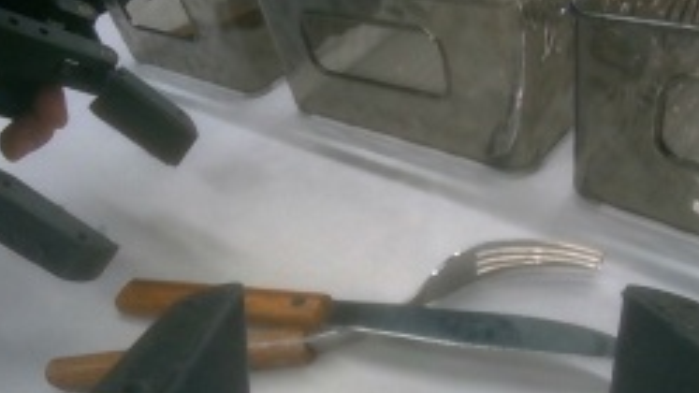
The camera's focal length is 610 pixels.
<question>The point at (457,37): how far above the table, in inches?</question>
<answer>Its height is 2.5 inches.</answer>
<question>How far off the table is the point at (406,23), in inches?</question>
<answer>It's 2.6 inches up.</answer>
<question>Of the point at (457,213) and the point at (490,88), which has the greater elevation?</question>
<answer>It's the point at (490,88).</answer>
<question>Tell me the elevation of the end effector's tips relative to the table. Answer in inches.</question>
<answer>The drop is 3.3 inches.</answer>
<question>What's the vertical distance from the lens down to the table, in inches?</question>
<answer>It's 6.7 inches up.</answer>
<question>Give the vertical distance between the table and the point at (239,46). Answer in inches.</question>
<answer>Its height is 1.2 inches.</answer>
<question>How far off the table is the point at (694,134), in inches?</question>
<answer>Its height is 1.7 inches.</answer>
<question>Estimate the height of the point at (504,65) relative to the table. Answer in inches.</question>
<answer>It's 2.1 inches up.</answer>
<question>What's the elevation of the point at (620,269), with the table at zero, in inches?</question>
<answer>It's 0.0 inches up.</answer>
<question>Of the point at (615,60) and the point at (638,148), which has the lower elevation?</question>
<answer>The point at (638,148) is lower.</answer>
